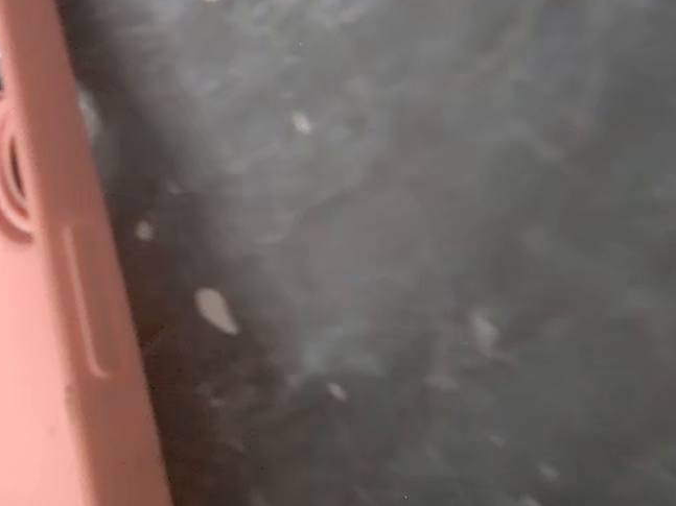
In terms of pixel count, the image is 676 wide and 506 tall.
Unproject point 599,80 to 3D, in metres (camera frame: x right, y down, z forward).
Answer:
(0.023, -0.015, 0.075)

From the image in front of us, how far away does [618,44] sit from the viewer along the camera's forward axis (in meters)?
0.07

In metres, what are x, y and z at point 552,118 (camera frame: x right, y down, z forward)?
(0.019, -0.012, 0.077)

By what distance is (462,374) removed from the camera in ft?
0.27

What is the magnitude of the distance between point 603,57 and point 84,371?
6.1cm

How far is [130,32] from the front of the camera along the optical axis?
0.09 m

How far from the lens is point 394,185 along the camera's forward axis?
0.08 metres

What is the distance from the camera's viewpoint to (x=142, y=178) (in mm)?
94

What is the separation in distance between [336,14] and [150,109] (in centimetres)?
2.7

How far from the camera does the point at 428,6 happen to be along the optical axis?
0.259 feet

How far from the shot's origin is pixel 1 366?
0.10 metres

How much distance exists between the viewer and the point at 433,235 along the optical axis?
0.08 meters

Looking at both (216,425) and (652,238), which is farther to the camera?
(216,425)

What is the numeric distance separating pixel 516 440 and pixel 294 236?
3.3cm

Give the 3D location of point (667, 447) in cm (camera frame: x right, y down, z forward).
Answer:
(3.1, 1.8, 7.8)

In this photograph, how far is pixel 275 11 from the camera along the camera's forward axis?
0.09 metres

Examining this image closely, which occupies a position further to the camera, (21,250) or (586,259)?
(21,250)

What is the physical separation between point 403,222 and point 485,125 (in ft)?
0.04

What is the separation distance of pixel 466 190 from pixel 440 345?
1.6cm
